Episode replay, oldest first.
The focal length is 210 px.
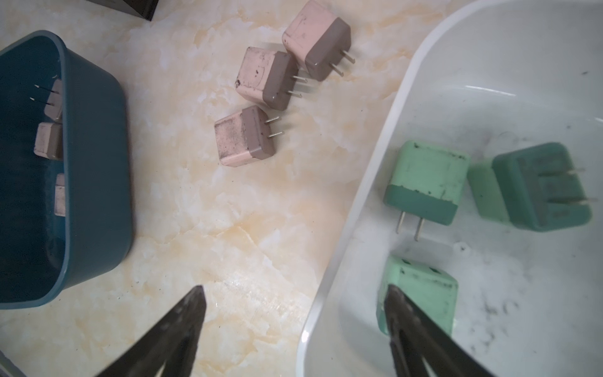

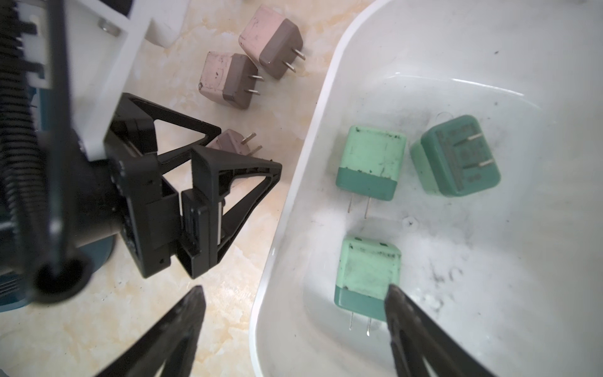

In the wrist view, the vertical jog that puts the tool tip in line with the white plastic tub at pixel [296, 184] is 3.1cm up.
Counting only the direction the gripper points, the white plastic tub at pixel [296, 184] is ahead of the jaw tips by 5.1cm.
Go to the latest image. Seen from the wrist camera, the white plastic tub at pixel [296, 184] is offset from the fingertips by 0.1cm to the left.
